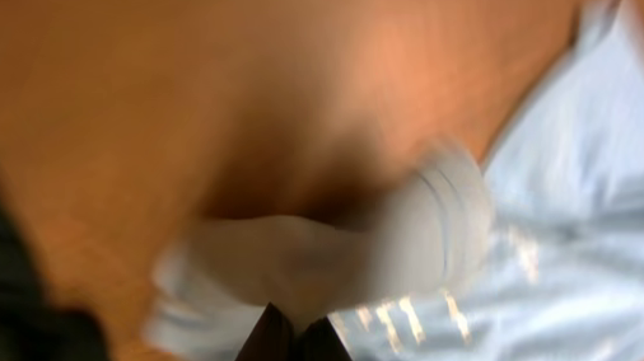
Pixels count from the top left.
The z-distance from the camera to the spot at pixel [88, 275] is 0.340 m.
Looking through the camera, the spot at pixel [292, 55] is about 0.313 m away.
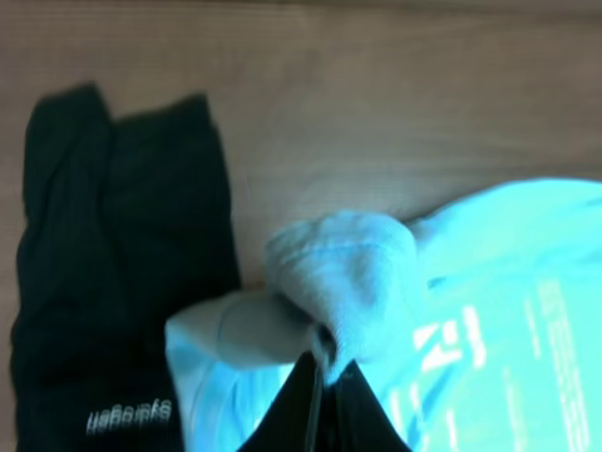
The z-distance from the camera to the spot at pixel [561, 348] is 0.374 m.
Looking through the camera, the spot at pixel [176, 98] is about 0.373 m away.
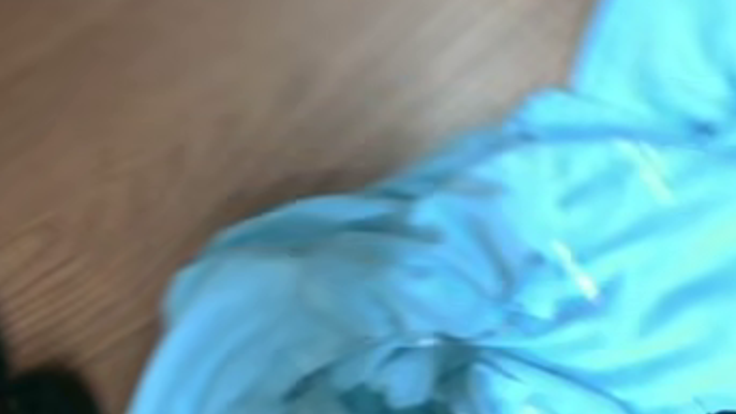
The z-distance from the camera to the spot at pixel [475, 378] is 0.365 m.
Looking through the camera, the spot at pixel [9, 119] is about 0.416 m away.
